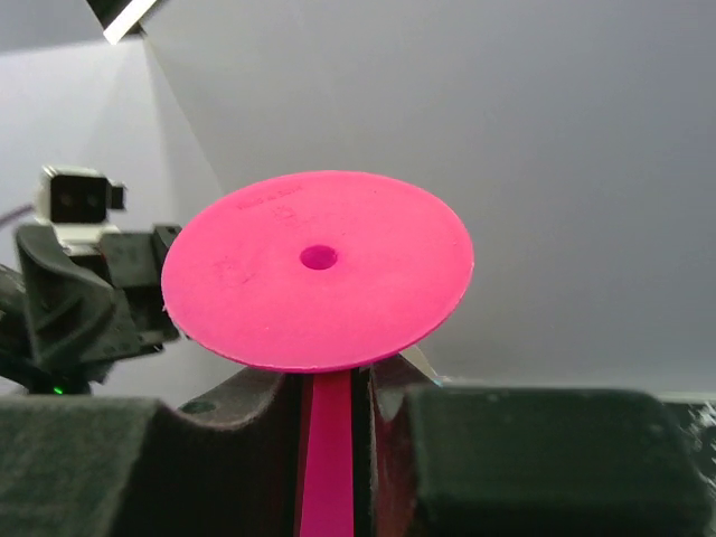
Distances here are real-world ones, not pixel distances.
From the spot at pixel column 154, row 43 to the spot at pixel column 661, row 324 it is 1142 mm.
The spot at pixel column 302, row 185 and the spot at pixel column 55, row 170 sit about 291 mm from each other.
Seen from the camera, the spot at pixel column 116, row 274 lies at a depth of 318 mm.
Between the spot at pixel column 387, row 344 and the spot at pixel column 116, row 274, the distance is 296 mm.
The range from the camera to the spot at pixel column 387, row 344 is 85 mm.
